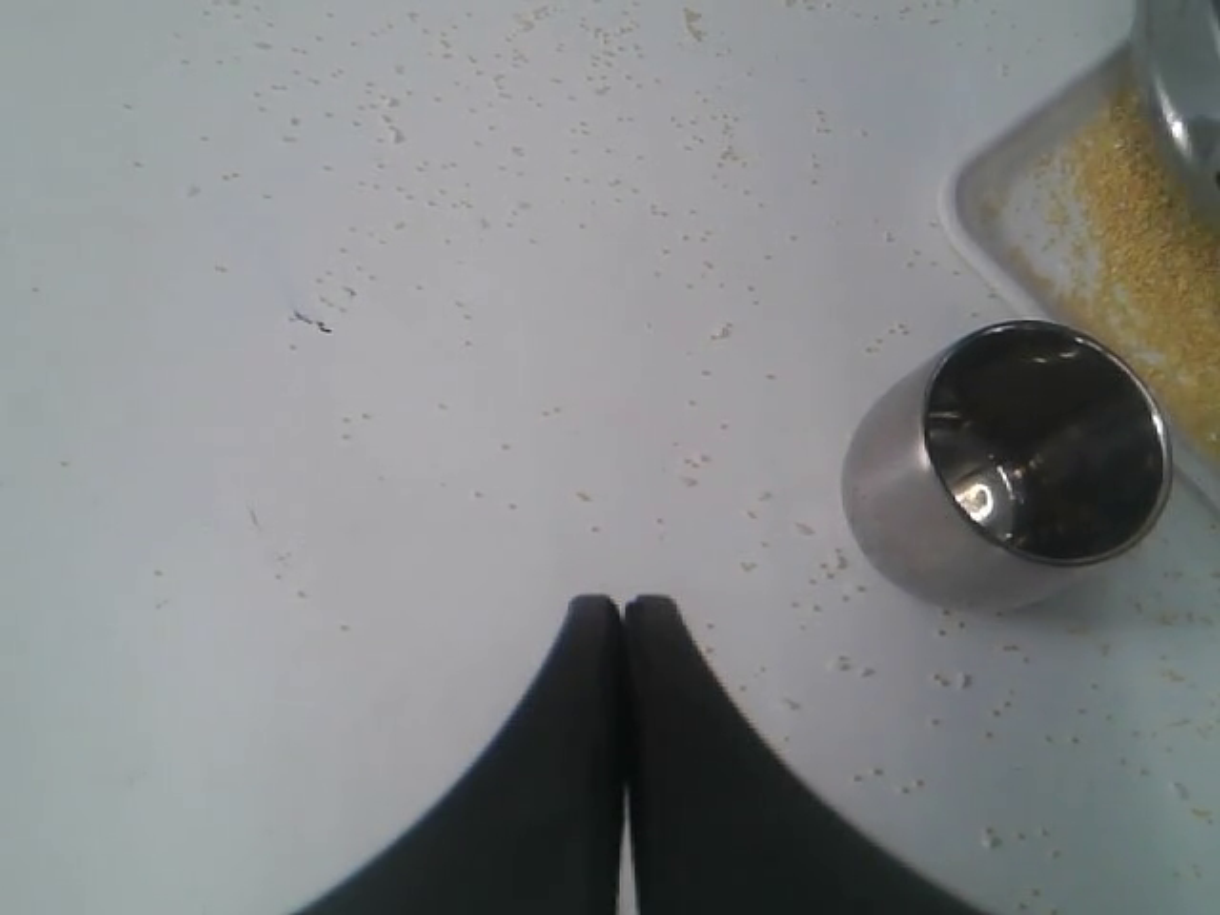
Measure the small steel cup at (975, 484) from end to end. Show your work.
True size ≈ 9.3 cm
Opposite edges: (864, 548), (1146, 387)
Size in pixels = sqrt((1146 - 864)^2 + (548 - 387)^2) = 325 px
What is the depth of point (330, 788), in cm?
27.9
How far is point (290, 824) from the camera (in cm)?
27.5
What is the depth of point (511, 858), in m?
0.07
